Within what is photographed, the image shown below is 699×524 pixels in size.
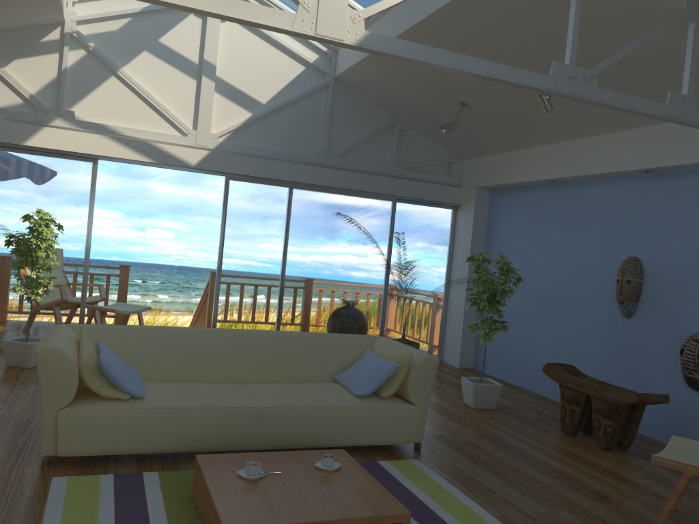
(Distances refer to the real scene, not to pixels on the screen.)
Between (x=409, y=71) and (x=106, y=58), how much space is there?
9.88ft

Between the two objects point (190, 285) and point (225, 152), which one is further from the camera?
point (190, 285)

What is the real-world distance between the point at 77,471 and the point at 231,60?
466cm

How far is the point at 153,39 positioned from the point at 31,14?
113cm

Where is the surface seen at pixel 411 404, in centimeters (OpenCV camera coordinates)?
(41, 94, 399)

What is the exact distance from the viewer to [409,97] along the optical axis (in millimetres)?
6524

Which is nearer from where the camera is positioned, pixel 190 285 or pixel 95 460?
pixel 95 460

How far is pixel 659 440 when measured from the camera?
489 centimetres

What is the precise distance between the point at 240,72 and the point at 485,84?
266 cm

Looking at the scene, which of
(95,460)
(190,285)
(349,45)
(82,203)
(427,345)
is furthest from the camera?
(190,285)

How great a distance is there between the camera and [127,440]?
130 inches

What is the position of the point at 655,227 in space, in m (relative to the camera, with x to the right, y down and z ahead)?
(2.58, -0.29, 5.09)

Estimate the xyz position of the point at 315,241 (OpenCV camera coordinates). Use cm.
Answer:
(-39, -24, 695)

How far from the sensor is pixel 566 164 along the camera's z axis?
587 centimetres

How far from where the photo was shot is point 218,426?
347cm

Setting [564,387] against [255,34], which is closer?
[564,387]

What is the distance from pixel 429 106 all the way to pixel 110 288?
8412 mm

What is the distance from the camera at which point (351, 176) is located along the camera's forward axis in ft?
23.0

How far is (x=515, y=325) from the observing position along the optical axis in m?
6.70

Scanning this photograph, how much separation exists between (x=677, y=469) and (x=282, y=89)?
5.34 metres

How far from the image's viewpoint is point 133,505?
9.31 ft

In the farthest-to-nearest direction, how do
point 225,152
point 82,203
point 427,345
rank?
point 427,345 → point 225,152 → point 82,203

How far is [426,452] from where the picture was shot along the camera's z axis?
159 inches
